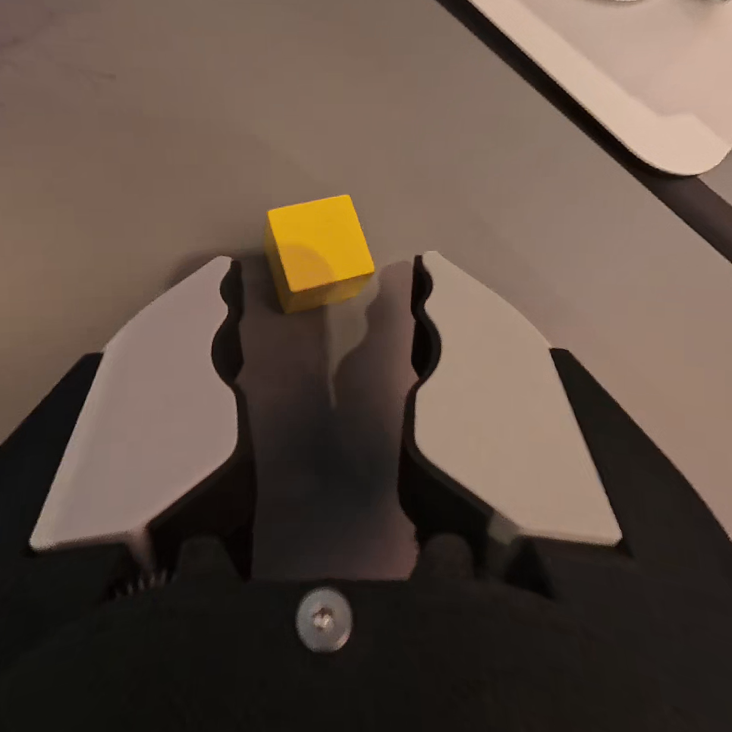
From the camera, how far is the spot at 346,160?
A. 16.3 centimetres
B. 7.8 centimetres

A

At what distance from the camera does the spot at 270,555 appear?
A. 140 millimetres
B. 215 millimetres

A

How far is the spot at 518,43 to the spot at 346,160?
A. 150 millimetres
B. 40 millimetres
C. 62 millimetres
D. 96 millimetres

D

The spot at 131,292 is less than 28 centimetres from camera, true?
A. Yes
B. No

A

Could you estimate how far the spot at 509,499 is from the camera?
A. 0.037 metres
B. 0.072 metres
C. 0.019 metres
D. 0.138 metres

B

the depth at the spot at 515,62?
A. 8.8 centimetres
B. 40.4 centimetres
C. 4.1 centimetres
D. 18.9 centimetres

D

